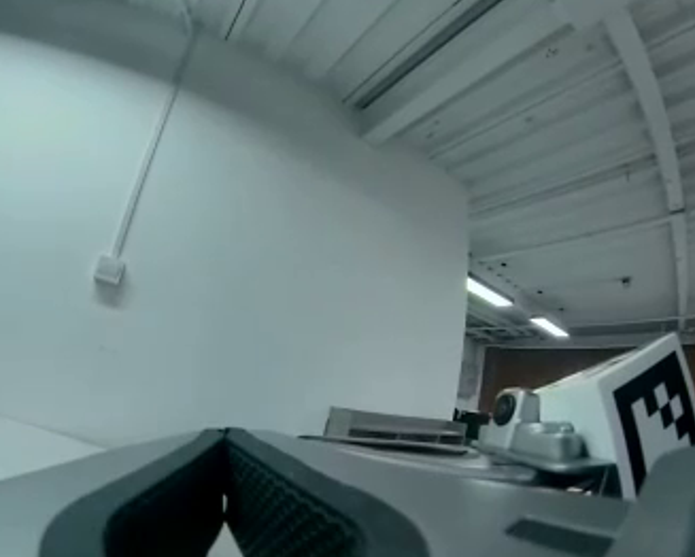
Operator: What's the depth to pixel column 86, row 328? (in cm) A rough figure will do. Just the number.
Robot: 78
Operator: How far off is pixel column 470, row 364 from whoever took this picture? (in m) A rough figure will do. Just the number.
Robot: 5.63
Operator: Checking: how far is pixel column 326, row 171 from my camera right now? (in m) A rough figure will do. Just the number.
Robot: 1.51
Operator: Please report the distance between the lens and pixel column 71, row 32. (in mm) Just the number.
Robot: 793
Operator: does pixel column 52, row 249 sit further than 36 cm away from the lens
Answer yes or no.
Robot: Yes.
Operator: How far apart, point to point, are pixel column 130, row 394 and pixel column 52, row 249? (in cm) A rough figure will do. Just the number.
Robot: 57
